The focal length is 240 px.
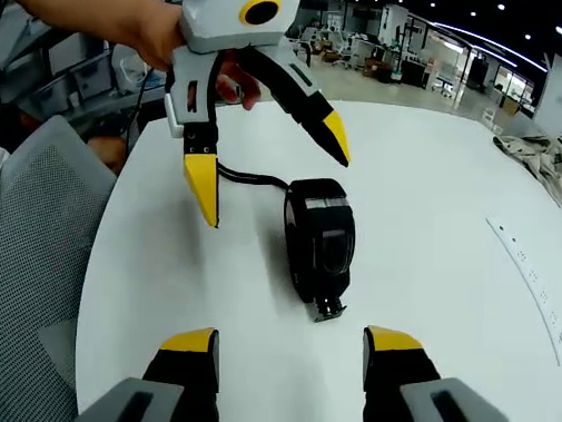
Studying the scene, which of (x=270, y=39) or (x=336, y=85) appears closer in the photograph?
(x=270, y=39)

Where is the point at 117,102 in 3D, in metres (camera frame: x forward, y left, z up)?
(0.779, 0.730, 0.484)

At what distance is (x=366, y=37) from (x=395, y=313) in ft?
18.451

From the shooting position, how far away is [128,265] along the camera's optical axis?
0.708ft

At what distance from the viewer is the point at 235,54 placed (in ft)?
0.538

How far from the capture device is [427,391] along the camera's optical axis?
44 millimetres

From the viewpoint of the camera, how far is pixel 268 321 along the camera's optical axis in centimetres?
18.6

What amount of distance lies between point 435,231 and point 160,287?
0.331m

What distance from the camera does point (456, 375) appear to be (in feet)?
0.439

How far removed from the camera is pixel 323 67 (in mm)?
4018

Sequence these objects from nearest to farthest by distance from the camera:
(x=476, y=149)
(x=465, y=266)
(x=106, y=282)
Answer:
(x=106, y=282) → (x=465, y=266) → (x=476, y=149)

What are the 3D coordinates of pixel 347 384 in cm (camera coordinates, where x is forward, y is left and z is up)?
(14.6, -5.2, -13.9)

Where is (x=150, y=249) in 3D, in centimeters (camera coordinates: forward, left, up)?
(23.2, 14.6, -4.2)

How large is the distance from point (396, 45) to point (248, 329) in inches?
221.61

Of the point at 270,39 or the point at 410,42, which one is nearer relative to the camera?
the point at 270,39

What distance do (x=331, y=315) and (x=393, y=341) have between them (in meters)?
0.106

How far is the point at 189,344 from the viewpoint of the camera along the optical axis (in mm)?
83

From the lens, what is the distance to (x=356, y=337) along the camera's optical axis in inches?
6.86

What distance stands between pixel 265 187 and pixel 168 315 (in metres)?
0.195

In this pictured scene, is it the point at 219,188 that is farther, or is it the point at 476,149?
the point at 476,149

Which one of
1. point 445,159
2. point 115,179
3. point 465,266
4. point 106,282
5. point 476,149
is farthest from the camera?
point 476,149

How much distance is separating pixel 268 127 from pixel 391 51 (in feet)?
16.092

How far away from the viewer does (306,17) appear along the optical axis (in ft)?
14.156
